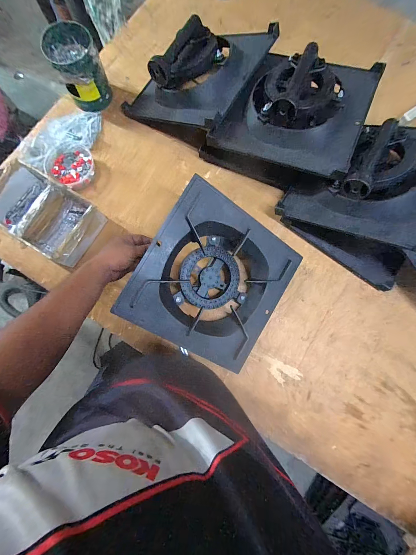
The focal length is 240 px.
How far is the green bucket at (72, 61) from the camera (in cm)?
58.4
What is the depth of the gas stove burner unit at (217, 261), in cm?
50.8
